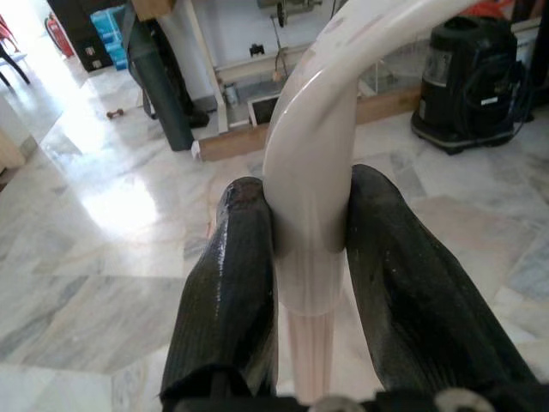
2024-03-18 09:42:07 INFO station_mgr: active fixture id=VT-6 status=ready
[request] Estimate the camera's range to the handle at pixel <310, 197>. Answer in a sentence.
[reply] The camera depth at the handle at pixel <310, 197> is 7.8 cm.
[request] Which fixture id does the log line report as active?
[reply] The active fixture id is VT-6.
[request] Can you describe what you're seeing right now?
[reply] Two dark gripper fingers are holding a glossy off-white curved object above a shiny tiled floor, with a black machine and assorted equipment in the background.
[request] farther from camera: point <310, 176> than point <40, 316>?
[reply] No.
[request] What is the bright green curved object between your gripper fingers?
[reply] It's off-white, not green.
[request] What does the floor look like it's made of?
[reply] Marble or marble-look tile.
